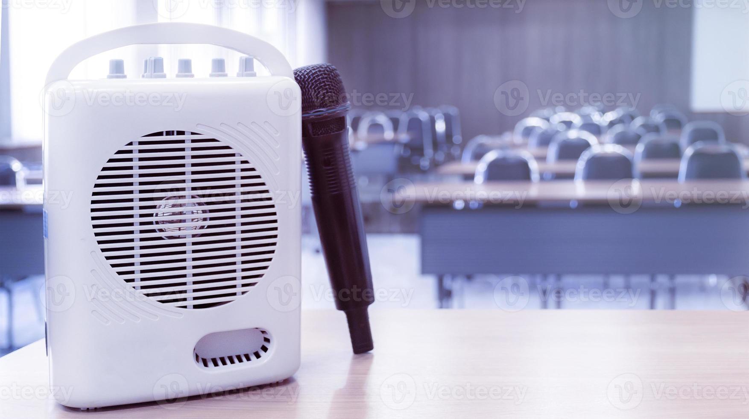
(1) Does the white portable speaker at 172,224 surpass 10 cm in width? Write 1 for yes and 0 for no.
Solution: 1
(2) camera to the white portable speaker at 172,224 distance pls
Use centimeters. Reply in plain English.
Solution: Looking through the camera, the white portable speaker at 172,224 is about 82.2 cm away.
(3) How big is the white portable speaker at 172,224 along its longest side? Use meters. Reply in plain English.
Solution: The actual length of the white portable speaker at 172,224 is close to 0.289 m.
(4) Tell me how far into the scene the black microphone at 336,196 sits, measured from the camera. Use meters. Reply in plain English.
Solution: The camera is separated from the black microphone at 336,196 by 0.930 m.
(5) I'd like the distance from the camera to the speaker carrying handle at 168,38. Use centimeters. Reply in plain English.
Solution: The camera is separated from the speaker carrying handle at 168,38 by 86.5 cm.
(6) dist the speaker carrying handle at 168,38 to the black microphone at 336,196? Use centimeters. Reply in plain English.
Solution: Taking depth into account, the speaker carrying handle at 168,38 and the black microphone at 336,196 are 19.5 cm apart.
